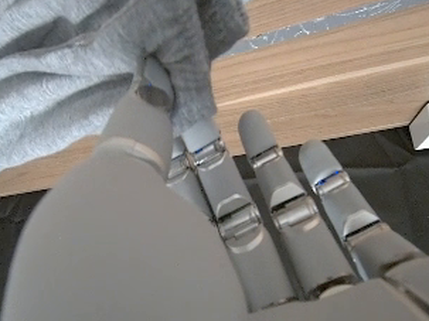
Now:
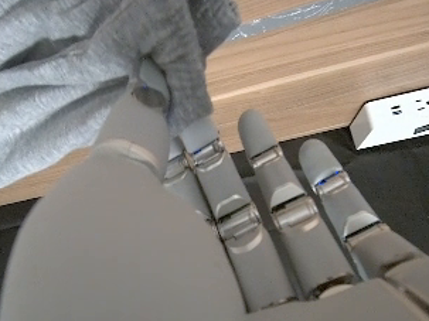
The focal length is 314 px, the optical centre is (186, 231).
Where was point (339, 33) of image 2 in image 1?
[404, 30]
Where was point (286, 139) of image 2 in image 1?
[339, 136]
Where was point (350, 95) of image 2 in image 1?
[411, 93]
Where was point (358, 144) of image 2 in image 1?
[417, 145]
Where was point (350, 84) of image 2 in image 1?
[411, 82]
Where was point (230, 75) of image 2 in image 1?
[287, 71]
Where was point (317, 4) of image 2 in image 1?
[384, 2]
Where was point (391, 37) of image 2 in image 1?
out of view
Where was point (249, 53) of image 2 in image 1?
[310, 49]
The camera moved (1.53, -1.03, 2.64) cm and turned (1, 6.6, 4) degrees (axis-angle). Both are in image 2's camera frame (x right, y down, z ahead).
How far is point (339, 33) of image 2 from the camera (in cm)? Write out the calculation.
Same point in image 1: (404, 30)
Lens distortion: small, but non-square pixels can throw off triangulation
Depth ≈ 35.3 cm
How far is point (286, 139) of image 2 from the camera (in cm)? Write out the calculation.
Same point in image 1: (339, 136)
Lens distortion: small, but non-square pixels can throw off triangulation
Depth ≈ 57.4 cm
